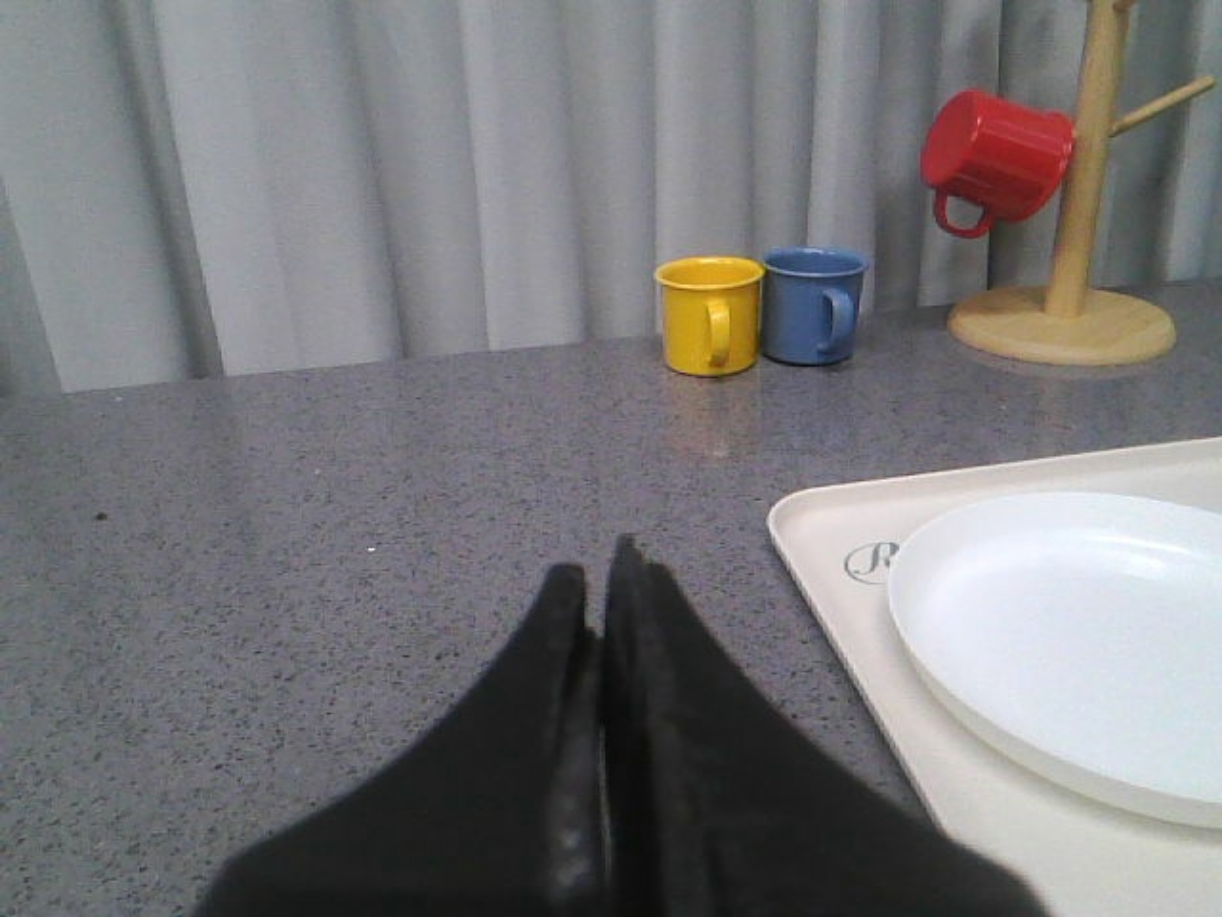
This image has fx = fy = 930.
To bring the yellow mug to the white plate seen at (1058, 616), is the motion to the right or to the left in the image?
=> Right
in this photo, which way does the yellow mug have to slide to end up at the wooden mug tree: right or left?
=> Right
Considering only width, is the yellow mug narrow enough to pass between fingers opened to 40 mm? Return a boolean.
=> False
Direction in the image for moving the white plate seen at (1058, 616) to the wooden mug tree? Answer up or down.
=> Up
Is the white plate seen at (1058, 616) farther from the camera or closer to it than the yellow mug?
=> Closer
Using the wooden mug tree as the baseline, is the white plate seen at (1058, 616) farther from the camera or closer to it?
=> Closer
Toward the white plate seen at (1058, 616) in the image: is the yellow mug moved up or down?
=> Down
